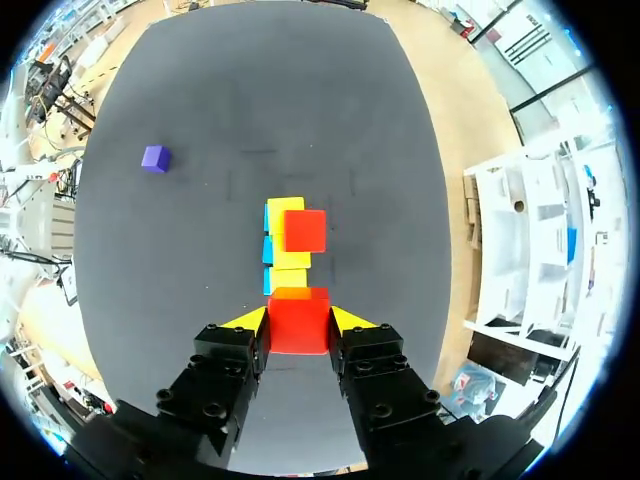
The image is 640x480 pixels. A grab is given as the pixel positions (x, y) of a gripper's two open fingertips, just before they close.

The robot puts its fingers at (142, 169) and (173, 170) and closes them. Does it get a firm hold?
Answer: Yes

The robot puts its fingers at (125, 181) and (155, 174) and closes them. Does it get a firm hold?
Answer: No

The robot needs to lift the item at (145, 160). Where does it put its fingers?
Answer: [[150, 183], [171, 141]]

